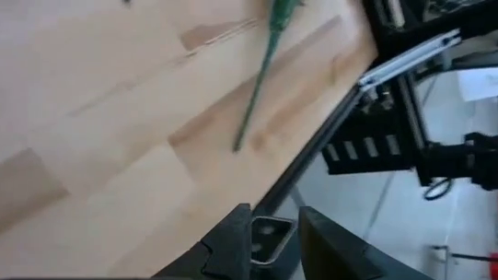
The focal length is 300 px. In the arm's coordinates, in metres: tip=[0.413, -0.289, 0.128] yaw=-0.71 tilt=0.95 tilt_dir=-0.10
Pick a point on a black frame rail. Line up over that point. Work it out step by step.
Black frame rail: at (341, 121)
Going straight down, the gripper lands at: (125, 216)
Gap right in the picture ≈ 0.268 m
Gap up in the picture ≈ 0.116 m
Picture right, in the arm's axes = (cos(yaw), sin(yaw)) = (cos(-0.71), sin(-0.71)) = (0.758, -0.652)
Picture up, in the arm's axes = (-sin(yaw), cos(yaw)) = (0.652, 0.758)
Move = gap right × picture right + gap up × picture up = 0.268 × (0.758, -0.652) + 0.116 × (0.652, 0.758) = (0.279, -0.087) m
New position = tip + move = (0.413, -0.289) + (0.279, -0.087) = (0.692, -0.376) m
Distance to move = √(0.279² + (-0.087)²) = 0.292 m
Already lined up (within 0.02 m)? 0.292 ≥ 0.02, so no
